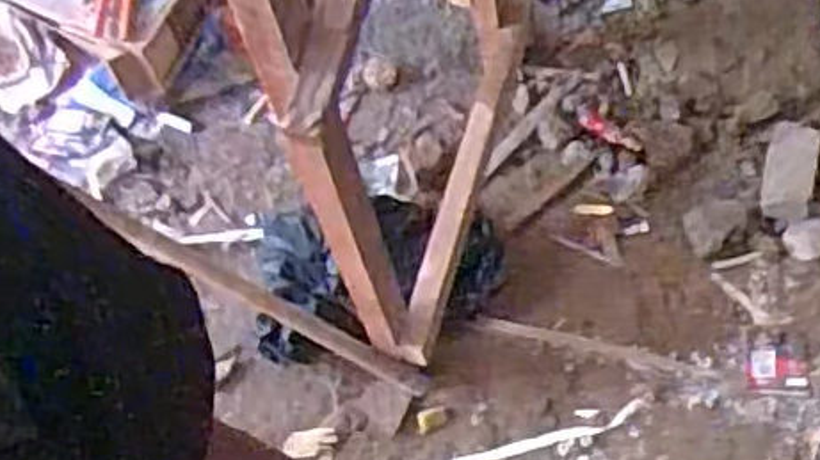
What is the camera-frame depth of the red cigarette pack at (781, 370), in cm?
158.0
